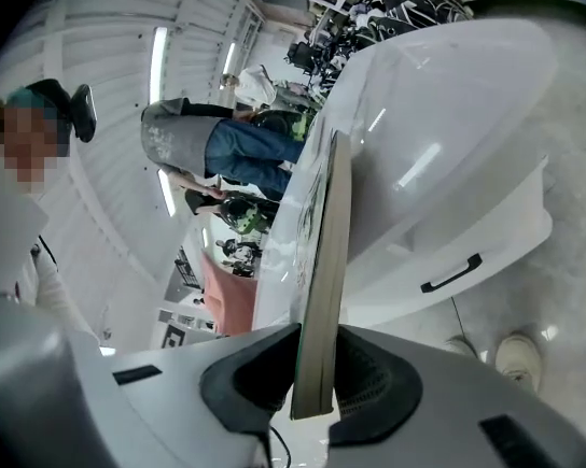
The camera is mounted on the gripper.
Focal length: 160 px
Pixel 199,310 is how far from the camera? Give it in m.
Roughly 3.40 metres

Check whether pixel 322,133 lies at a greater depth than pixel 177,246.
No

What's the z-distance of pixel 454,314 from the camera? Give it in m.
Roughly 0.24 metres

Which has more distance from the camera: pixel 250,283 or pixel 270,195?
Pixel 270,195

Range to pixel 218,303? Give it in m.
Roughly 1.30 metres

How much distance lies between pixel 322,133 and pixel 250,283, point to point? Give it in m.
Roughly 0.99 metres

